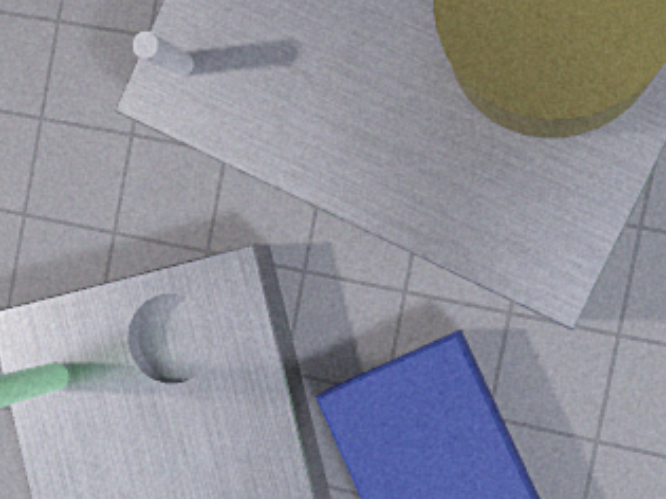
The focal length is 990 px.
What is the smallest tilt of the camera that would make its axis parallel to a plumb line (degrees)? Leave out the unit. 11
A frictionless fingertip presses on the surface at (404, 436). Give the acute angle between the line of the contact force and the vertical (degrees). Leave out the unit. 0
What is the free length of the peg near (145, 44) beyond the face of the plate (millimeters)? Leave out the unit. 21
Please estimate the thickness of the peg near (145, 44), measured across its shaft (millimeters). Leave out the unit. 5
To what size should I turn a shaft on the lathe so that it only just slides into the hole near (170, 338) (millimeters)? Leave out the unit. 21
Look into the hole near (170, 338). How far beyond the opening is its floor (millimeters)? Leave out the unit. 7
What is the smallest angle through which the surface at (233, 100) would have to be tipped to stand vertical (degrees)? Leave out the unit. 90
